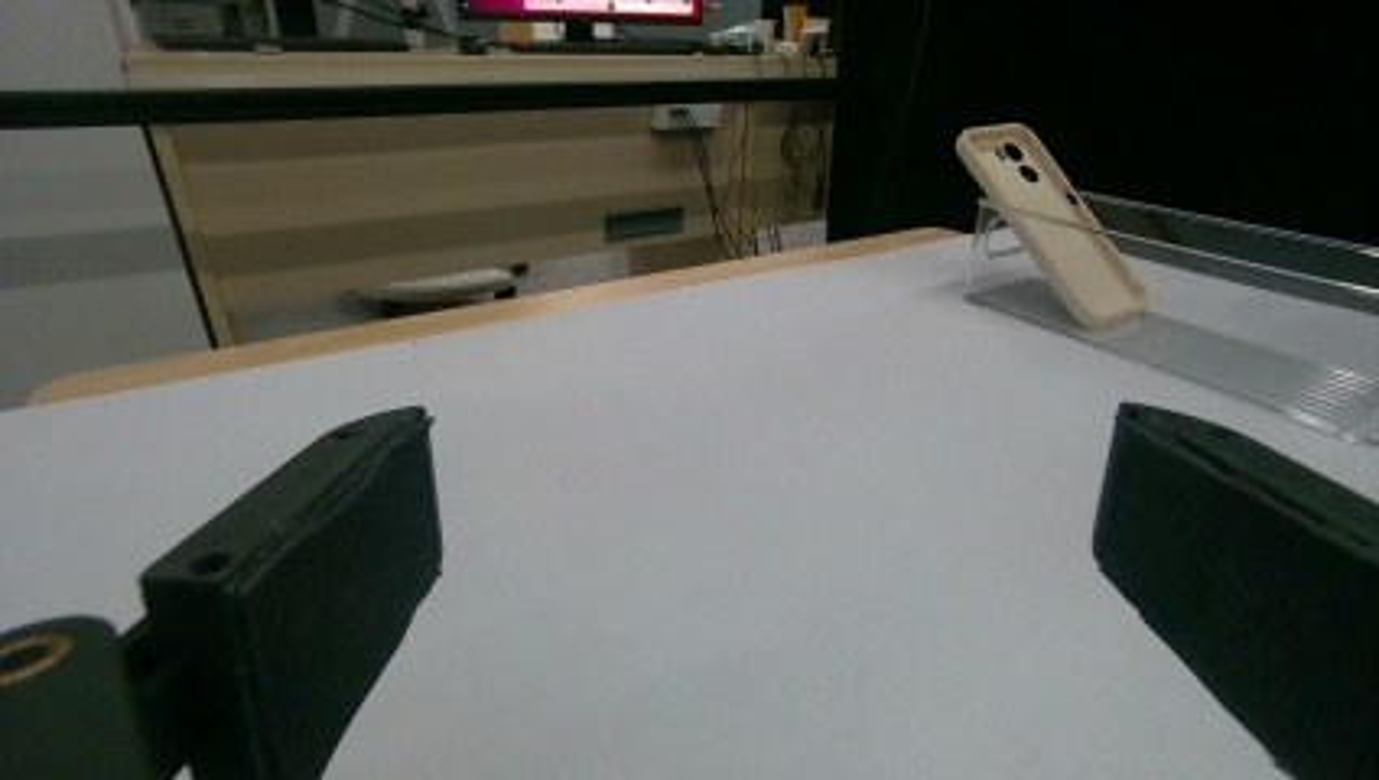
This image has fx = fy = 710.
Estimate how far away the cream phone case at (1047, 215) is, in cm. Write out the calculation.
Real span ≈ 16.9 cm
Edges: (985, 128), (1119, 316)
Span in pixels = √((1119 − 985)² + (316 − 128)²) = 231 px
Distance from the camera = focal length × real span ÷ span in pixels = 710 × 16.9 ÷ 231 = 51.9 cm
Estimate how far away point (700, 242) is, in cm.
179.8
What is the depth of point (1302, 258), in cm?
41.4
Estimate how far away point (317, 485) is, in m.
0.071
